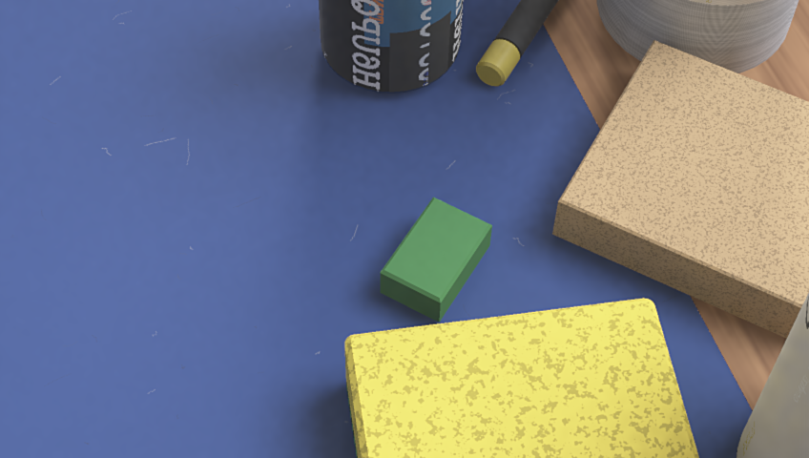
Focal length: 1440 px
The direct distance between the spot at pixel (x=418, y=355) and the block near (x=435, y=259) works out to 5 cm.
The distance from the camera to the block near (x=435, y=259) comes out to 48 cm.
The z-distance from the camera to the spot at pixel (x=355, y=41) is 51 cm.
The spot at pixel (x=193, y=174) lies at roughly 52 cm from the camera.
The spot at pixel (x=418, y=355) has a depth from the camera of 44 cm.
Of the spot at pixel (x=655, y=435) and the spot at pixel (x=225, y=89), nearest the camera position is the spot at pixel (x=655, y=435).
